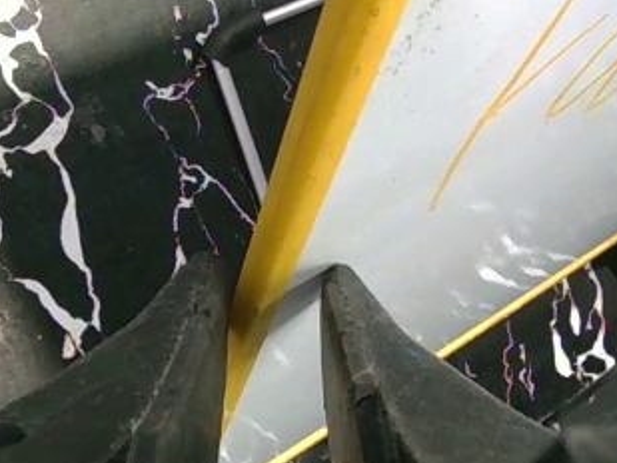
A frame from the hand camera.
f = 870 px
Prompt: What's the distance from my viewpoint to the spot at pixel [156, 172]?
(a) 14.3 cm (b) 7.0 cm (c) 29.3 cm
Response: (c) 29.3 cm

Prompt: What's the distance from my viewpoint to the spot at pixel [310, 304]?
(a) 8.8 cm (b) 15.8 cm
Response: (b) 15.8 cm

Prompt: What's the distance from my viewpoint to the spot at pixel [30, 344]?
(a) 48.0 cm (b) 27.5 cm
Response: (b) 27.5 cm

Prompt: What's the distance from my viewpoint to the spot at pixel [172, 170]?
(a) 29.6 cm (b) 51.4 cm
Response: (a) 29.6 cm

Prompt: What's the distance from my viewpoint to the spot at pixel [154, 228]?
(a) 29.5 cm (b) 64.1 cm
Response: (a) 29.5 cm

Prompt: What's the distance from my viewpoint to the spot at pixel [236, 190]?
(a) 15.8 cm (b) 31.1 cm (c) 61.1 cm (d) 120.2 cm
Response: (b) 31.1 cm

